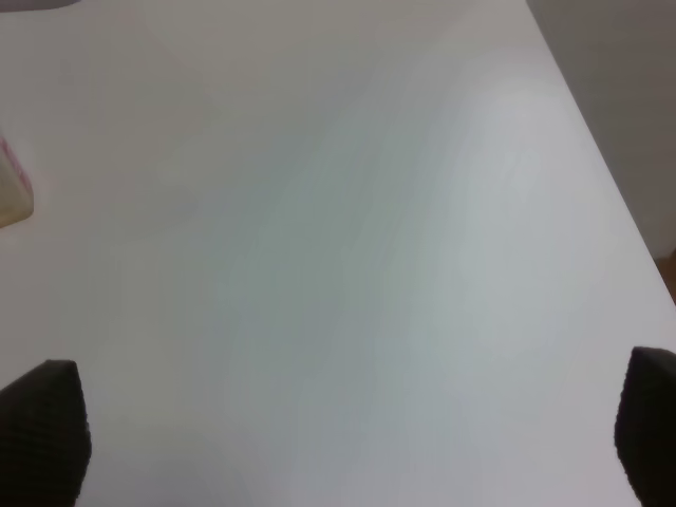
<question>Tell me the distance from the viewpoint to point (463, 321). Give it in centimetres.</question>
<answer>Roughly 36.6 centimetres from the viewpoint.</answer>
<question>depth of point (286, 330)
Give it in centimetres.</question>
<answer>Its depth is about 36.3 centimetres.</answer>
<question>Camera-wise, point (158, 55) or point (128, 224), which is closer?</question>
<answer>I'd say point (128, 224).</answer>
